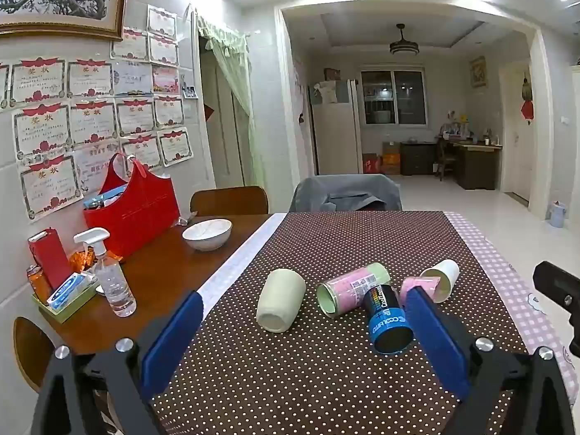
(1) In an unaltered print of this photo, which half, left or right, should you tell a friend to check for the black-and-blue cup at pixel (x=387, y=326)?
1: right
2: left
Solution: 1
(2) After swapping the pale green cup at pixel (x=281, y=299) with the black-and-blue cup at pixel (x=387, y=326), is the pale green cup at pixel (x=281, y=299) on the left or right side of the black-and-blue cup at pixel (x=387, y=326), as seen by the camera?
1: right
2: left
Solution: 1
